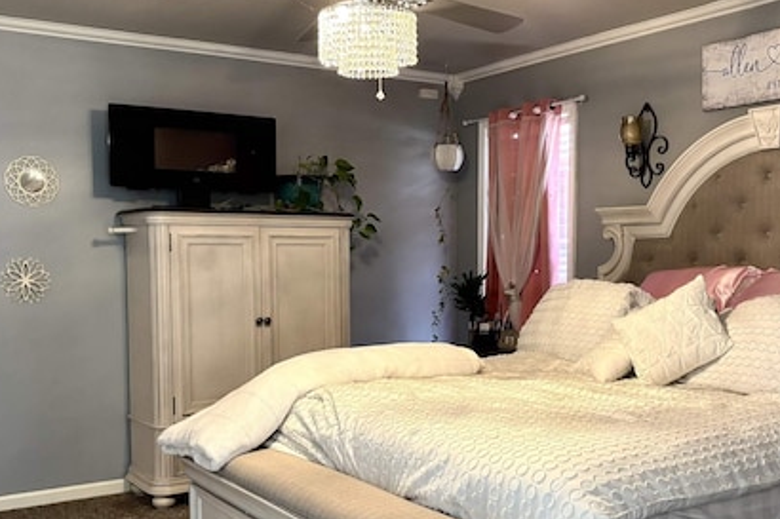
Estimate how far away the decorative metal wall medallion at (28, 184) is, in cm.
437.5
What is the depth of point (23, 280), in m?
4.383
